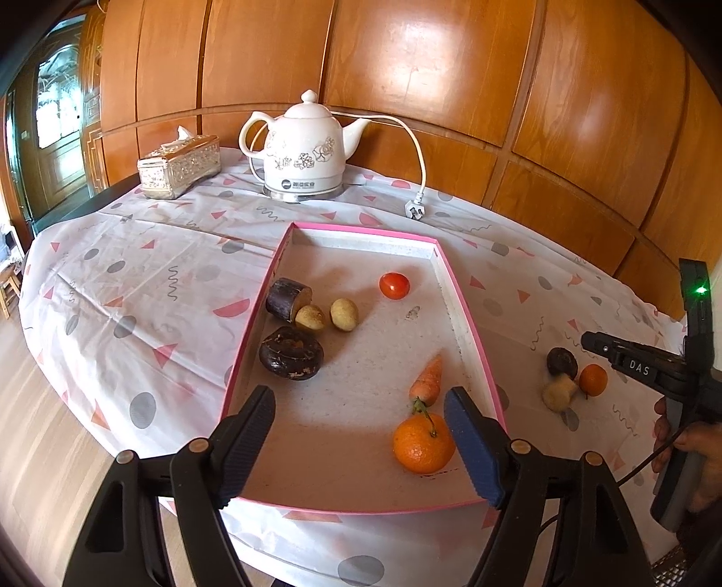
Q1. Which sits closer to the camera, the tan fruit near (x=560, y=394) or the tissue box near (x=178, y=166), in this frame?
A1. The tan fruit

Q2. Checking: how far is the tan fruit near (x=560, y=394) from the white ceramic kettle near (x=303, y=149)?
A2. 47.7 cm

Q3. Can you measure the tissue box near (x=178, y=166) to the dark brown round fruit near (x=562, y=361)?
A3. 69.9 cm

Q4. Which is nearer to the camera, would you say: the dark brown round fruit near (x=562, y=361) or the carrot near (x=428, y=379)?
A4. The carrot

